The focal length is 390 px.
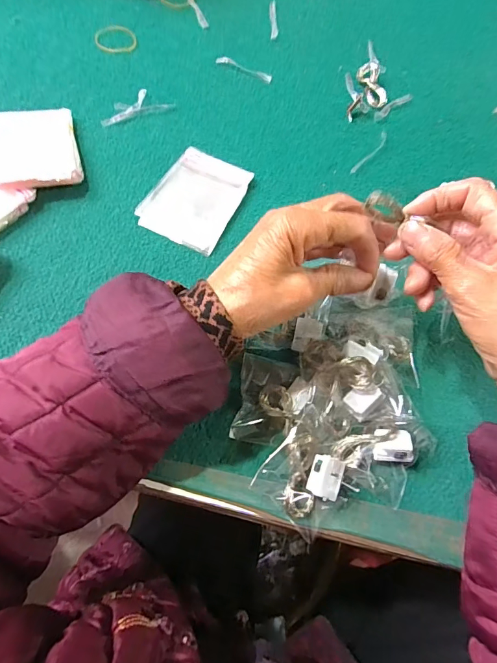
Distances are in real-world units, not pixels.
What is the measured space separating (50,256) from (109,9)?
1.098 feet

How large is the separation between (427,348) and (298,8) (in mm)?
442

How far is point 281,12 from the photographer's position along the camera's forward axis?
0.472 metres

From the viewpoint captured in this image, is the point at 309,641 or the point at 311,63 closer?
the point at 309,641

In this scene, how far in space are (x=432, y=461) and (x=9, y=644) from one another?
27.1cm

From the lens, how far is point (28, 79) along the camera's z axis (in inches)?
16.33

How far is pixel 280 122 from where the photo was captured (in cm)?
41.1

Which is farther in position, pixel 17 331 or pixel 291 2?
pixel 291 2

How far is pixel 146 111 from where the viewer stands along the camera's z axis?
40.4 centimetres

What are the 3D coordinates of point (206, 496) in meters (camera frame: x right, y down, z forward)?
(-0.030, 0.118, 0.282)

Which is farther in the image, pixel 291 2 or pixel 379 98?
pixel 291 2

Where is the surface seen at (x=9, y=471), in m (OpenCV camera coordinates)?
(-0.131, 0.077, 0.216)

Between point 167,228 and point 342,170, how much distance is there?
0.182 metres

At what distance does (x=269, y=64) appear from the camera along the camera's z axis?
17.33 inches

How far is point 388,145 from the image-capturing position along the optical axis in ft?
1.325

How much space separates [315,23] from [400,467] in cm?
50.3

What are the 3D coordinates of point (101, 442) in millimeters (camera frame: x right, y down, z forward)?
(-86, 65, 229)

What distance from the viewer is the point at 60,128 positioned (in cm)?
37.7

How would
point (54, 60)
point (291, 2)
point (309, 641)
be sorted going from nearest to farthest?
1. point (309, 641)
2. point (54, 60)
3. point (291, 2)

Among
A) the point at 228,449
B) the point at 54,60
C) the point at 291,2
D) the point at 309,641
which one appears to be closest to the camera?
the point at 228,449

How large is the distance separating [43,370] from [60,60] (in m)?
0.382

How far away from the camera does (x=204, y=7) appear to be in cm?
47.0

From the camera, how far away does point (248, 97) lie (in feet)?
1.384
